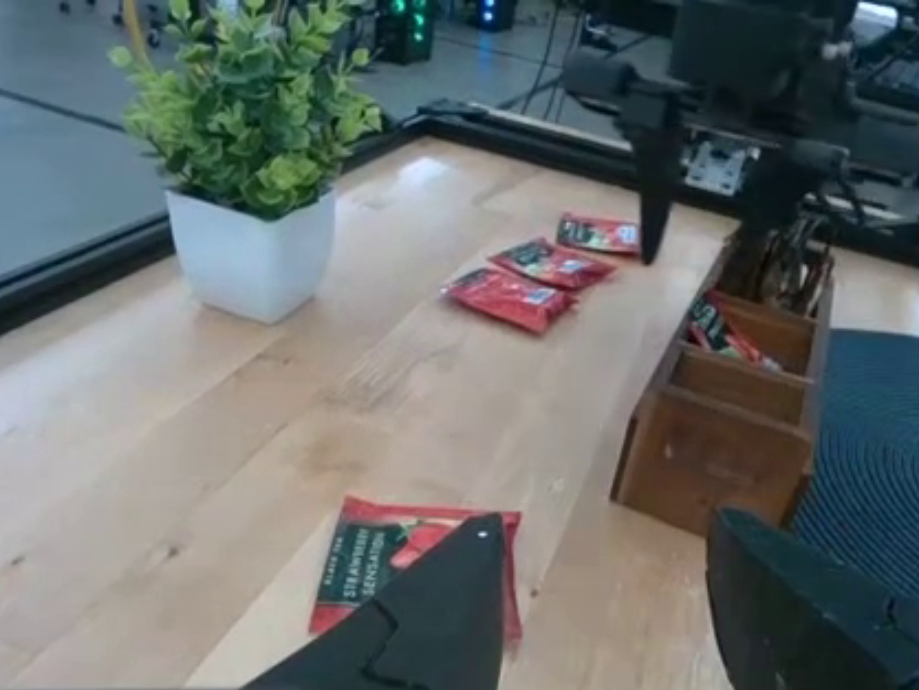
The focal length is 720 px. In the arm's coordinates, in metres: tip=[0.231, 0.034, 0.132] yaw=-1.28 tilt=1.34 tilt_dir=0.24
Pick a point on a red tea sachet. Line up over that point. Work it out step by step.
Red tea sachet: pixel (541, 261)
Spot straight below the gripper: below the picture
Error right in the picture ~ 0.019 m
Error up in the picture ~ 0.421 m
Picture right, in the arm's axes = (cos(yaw), sin(yaw)) = (cos(-1.28), sin(-1.28)) = (0.287, -0.958)
Picture up, in the arm's axes = (-sin(yaw), cos(yaw)) = (0.958, 0.287)
Move = error right * picture right + error up * picture up = 0.019 * (0.287, -0.958) + 0.421 * (0.958, 0.287) = (0.409, 0.103) m
Target = tip + move = (0.231, 0.034) + (0.409, 0.103) = (0.640, 0.137) m
Length of the move = sqrt(0.409**2 + 0.103**2) = 0.422 m
Already lined up (within 0.02 m)? 0.422 >= 0.02, so no
